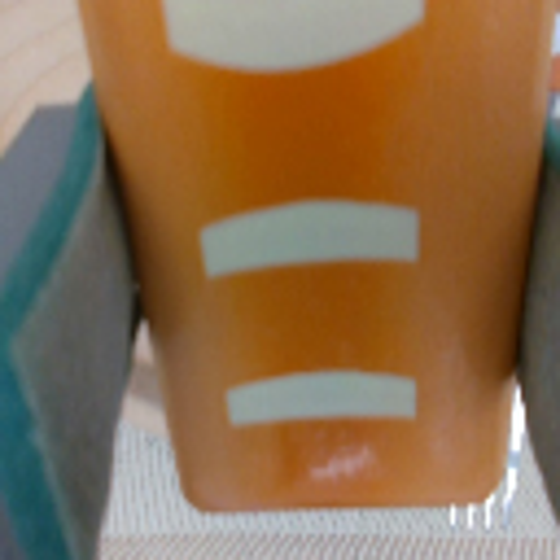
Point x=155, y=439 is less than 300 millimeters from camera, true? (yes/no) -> yes
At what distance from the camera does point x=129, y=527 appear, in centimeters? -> 19.3 centimeters
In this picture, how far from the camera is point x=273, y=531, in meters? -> 0.200 meters
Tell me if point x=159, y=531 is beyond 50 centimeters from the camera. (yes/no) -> no
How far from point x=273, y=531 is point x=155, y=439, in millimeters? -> 54 millimeters
